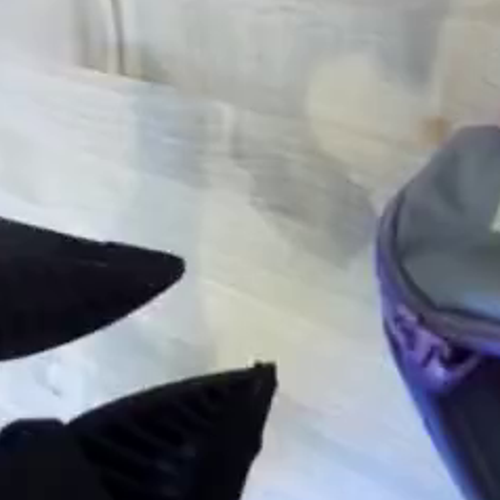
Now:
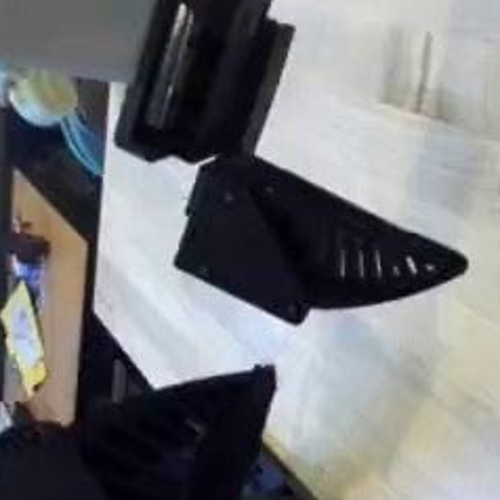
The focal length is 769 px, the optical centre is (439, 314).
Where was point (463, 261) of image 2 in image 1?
[181, 264]
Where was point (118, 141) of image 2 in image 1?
out of view
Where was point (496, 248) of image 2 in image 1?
[244, 220]
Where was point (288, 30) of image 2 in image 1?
out of view
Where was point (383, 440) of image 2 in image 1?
hidden
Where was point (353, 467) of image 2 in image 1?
hidden
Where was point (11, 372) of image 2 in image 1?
out of view
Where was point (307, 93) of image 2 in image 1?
out of view
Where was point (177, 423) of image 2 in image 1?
on the gripper
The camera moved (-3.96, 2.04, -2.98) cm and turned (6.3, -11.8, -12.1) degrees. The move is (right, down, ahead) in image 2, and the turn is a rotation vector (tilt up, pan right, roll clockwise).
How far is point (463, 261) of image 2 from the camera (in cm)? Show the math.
In image 1: (181, 264)
Lens distortion: small
With the camera's turn undone = (181, 264) rotated by (-6.3, 11.8, 12.1) degrees = (354, 314)
Parallax in x = 354 - 463 = -109 px
Pixels from centre = 354 - 439 = -85 px
Depth = (focal length * move right - pixels from centre * move ahead) / parallax = (769 * (-3.96) - (-85) * (-2.98)) / (-109) = (-3045.24 - 253.3) / (-109) = -3298.54 / (-109) = 30.3 cm
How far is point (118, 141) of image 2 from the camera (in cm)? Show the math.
In image 1: out of view, so can't triangulate
Depth: about 25.1 cm
